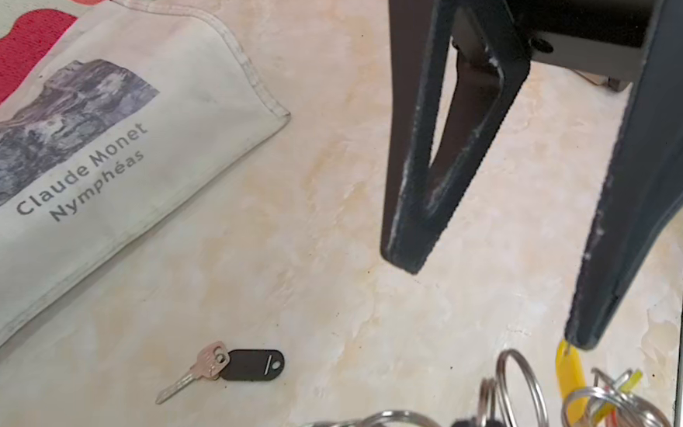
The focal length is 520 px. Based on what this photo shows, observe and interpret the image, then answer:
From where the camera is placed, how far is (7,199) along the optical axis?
1.582ft

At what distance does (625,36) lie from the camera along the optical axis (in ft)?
0.403

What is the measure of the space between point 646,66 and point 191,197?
1.656 ft

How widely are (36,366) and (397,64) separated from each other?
0.450 m

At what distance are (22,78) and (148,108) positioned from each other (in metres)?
0.274

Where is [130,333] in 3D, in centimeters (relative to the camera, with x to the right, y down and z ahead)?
(-15.6, 8.4, 48.3)

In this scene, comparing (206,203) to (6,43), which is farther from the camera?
(6,43)

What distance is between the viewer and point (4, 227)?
1.547 ft

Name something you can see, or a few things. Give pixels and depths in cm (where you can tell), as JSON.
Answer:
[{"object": "keys", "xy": [235, 369], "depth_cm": 44.5}, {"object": "yellow tag", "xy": [570, 376]}]

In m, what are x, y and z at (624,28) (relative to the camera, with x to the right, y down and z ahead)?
(0.075, -0.046, 0.123)

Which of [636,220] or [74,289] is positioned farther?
[74,289]

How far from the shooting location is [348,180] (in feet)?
1.744

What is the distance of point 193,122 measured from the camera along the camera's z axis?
1.780 ft

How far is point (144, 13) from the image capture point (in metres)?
0.632

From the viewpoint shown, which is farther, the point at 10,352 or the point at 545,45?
the point at 10,352

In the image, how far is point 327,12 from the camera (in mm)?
699

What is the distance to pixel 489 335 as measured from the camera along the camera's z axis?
0.418m

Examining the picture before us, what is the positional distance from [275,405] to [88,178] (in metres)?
0.233
